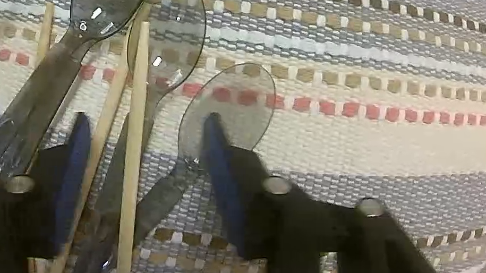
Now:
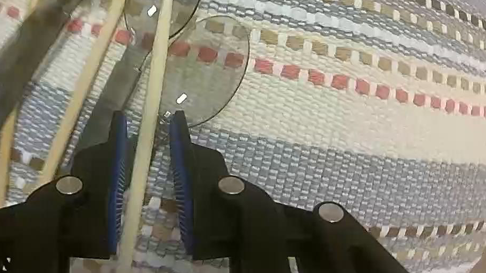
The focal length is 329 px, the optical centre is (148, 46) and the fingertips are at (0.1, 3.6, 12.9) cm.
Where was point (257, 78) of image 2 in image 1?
[270, 114]
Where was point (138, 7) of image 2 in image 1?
[148, 50]
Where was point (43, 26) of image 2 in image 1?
[54, 73]
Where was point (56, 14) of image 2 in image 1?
[66, 60]
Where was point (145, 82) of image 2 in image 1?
[161, 124]
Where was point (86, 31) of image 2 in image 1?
[98, 77]
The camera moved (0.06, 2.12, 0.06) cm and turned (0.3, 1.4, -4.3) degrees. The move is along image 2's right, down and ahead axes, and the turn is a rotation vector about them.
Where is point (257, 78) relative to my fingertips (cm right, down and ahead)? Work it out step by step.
Match in image 1: (270, 114)
Lens distortion: small
With the camera's turn undone = (270, 114) rotated by (-0.3, -1.4, 4.3) degrees = (256, 124)
Disparity in y = 124 − 78 = 46 px
Pixels from centre = 124 − 46 = 78 px
Depth = (focal length × move down − pixels from centre × move ahead) ÷ disparity = (329 × 2.12 − 78 × 0.06) ÷ 46 = (697.48 − 4.68) ÷ 46 = 692.8 ÷ 46 = 15.1 cm
Right of the camera ≈ 5.2 cm
Down from the camera ≈ 1.5 cm
From the fingertips = (right, down, depth) − fingertips = (5.2, 1.5, 15.1) − (0.1, 3.6, 12.9) = (5.1, -2.1, 2.2) cm
Is that point where the fingertips would close? no
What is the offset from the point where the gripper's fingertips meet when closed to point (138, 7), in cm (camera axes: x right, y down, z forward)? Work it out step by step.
Match in image 1: (148, 50)
Lens distortion: small
With the camera's turn undone = (148, 50) rotated by (-0.3, -1.4, 4.3) degrees = (140, 51)
Disparity in y = 51 − 7 = 44 px
Pixels from centre = 51 − 46 = 5 px
Depth = (focal length × move down − pixels from centre × move ahead) ÷ disparity = (329 × 2.12 − 5 × 0.06) ÷ 44 = (697.48 − 0.3) ÷ 44 = 697.18 ÷ 44 = 15.8 cm
Right of the camera = (x − centre x) × depth ÷ focal length = (138 − 148) × 15.8 ÷ 329 = -0.5 cm
Down from the camera = (y − centre y) × depth ÷ focal length = (7 − 46) × 15.8 ÷ 329 = -1.9 cm
From the fingertips = (right, down, depth) − fingertips = (-0.5, -1.9, 15.8) − (0.1, 3.6, 12.9) = (-0.6, -5.5, 2.9) cm
Is that point where the fingertips would close? no
